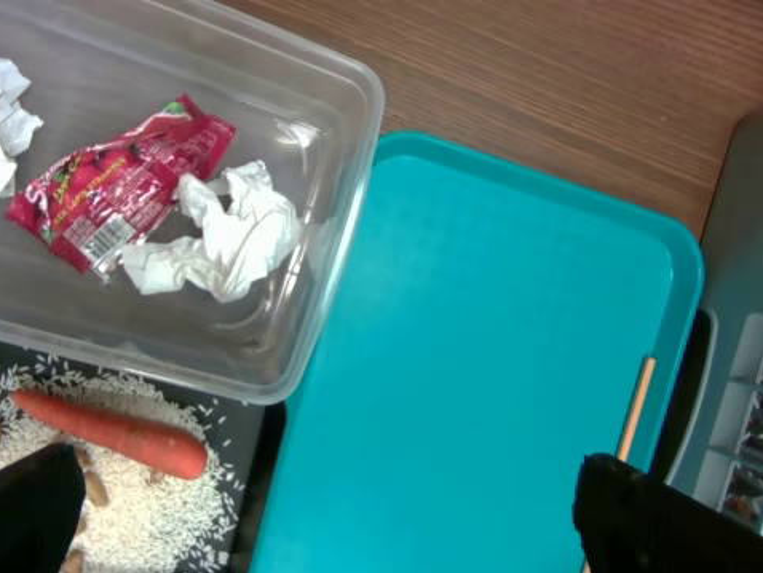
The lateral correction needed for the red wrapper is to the left.
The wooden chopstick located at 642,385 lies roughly 416 mm from the fingertips.
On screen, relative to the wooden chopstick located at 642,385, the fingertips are lower.
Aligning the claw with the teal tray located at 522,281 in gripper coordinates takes 149 mm right and 99 mm down.
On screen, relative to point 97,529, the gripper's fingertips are higher.
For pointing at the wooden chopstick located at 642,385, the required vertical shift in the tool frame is down.
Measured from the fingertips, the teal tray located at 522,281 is 343 mm away.
